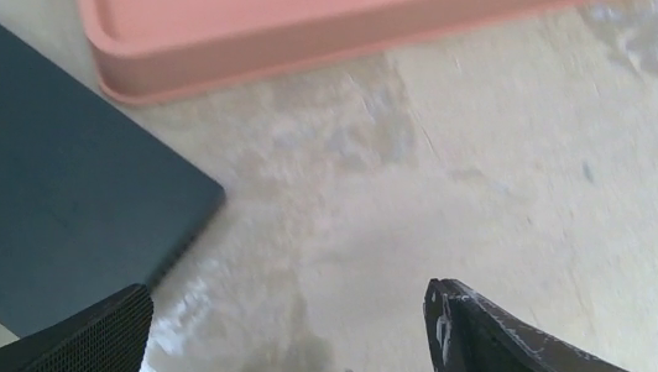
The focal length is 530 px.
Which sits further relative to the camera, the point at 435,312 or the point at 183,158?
the point at 183,158

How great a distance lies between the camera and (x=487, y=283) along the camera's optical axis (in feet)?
0.868

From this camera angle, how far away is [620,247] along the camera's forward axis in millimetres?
280

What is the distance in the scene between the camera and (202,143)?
0.268 m

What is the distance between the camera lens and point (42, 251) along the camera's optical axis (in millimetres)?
217

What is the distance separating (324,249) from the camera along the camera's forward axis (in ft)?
0.851

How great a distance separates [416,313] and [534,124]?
12.7cm

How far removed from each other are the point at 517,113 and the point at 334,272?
137 millimetres

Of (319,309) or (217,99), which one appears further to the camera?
(217,99)

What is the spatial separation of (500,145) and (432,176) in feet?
0.144

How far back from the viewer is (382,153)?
10.98 inches

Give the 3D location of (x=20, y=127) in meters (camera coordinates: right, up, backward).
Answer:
(-0.136, 0.026, -0.232)

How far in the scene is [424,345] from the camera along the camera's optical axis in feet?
0.824

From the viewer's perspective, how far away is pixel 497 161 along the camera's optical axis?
0.286 m

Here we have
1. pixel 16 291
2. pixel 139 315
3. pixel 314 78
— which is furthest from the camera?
pixel 314 78

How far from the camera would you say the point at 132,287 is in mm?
139

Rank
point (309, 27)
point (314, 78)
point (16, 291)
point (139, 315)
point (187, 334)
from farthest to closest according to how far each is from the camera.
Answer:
1. point (314, 78)
2. point (309, 27)
3. point (187, 334)
4. point (16, 291)
5. point (139, 315)

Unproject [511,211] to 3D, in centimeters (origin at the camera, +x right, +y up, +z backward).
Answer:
(9.5, -1.4, -27.8)

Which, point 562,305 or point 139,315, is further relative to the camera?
point 562,305

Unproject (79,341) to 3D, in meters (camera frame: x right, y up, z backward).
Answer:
(-0.049, -0.031, -0.102)

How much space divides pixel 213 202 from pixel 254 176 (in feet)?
0.117

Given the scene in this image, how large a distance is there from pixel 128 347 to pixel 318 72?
0.195 m

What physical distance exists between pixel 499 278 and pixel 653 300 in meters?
0.084
